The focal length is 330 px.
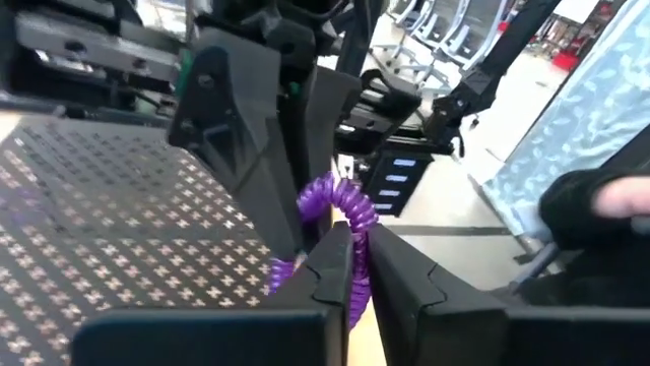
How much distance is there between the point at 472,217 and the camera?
2038mm

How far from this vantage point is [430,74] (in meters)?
3.64

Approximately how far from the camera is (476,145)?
2.87 m

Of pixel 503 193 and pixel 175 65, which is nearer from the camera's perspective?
pixel 175 65

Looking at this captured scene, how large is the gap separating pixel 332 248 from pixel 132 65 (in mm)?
113

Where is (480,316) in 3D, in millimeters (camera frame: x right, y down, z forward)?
(18, 16, 39)

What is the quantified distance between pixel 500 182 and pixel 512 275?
2.391 feet

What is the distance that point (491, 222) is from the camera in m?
2.04

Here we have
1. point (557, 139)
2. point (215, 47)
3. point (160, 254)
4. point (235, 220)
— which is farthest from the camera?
point (557, 139)

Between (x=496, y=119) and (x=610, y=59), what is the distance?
1600mm

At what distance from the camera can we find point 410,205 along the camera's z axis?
1.95 metres

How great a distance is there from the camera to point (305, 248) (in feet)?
0.39

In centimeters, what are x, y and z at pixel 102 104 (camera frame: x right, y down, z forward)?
(-10.1, -3.6, 14.5)

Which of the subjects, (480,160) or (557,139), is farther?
(480,160)

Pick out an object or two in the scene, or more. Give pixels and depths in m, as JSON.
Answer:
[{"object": "purple coil", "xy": [340, 203], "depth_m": 0.110}]

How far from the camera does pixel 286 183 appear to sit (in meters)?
0.12

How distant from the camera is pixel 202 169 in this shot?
282mm

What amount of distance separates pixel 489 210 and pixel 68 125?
2.26 meters
